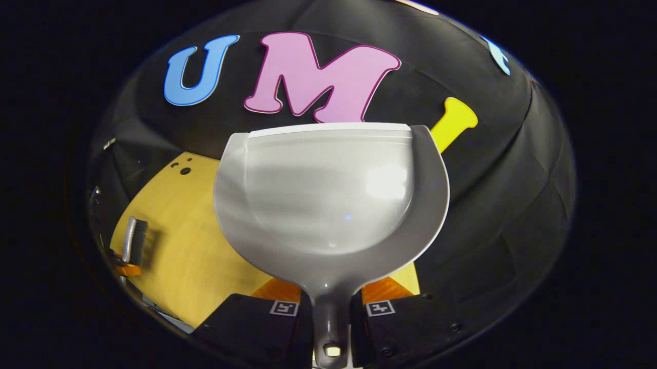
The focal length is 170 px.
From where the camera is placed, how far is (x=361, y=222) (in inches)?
5.37

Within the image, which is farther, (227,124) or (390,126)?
(227,124)

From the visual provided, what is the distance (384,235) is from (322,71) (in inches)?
15.53

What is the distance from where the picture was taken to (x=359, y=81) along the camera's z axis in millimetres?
307

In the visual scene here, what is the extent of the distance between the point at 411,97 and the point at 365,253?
47.4cm

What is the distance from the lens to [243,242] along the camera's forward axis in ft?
0.355

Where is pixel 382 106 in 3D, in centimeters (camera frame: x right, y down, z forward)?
(15.0, -26.3, 39.1)

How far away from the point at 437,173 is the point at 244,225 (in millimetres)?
175

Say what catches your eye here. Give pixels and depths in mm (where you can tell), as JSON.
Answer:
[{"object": "broom", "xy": [132, 238]}, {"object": "grey dustpan", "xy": [328, 200], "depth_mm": 142}, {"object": "desk", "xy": [195, 246]}]

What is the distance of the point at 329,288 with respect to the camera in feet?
0.297

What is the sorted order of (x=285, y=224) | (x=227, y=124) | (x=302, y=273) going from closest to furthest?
(x=302, y=273), (x=285, y=224), (x=227, y=124)

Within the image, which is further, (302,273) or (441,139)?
(441,139)

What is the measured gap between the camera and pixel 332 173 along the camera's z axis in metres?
0.146

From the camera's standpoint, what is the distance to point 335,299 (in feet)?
0.266

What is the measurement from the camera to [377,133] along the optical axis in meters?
0.144

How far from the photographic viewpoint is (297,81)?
12.28 inches

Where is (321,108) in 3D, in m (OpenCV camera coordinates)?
(-0.020, -0.236, 0.378)

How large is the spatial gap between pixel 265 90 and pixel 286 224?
0.391 m
